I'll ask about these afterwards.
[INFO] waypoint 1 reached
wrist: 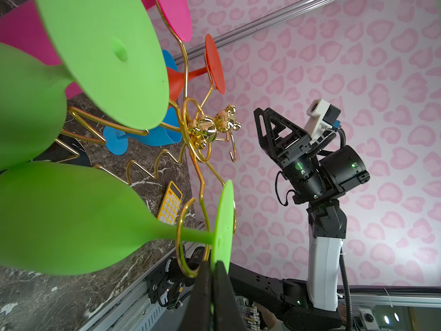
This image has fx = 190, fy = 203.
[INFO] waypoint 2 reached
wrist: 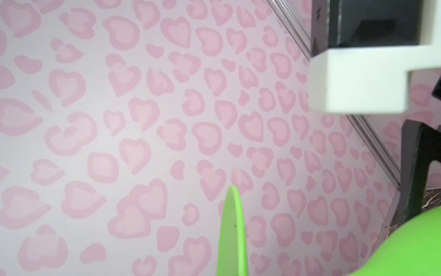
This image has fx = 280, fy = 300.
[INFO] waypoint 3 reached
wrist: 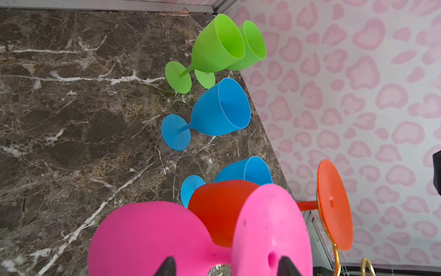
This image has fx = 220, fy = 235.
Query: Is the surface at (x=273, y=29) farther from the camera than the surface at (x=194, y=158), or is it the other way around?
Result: surface at (x=273, y=29)
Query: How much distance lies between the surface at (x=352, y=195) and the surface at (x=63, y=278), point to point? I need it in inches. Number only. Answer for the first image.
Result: 34.3
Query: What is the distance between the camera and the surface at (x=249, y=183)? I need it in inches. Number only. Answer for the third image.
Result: 10.4
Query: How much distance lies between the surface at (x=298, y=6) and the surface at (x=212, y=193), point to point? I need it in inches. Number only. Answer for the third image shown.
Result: 24.0
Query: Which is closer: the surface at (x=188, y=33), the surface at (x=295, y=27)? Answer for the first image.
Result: surface at (x=188, y=33)
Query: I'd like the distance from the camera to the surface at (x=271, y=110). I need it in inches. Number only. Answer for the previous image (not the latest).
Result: 27.7
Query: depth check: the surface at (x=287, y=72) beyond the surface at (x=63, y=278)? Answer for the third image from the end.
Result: Yes.
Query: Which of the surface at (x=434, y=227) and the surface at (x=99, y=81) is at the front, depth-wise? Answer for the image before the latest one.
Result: surface at (x=434, y=227)
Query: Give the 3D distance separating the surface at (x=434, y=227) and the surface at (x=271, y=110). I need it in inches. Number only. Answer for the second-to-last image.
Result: 24.1
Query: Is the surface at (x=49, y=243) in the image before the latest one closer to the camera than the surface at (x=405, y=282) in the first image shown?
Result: Yes.
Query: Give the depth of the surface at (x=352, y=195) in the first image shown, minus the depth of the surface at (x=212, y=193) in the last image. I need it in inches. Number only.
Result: 18.0
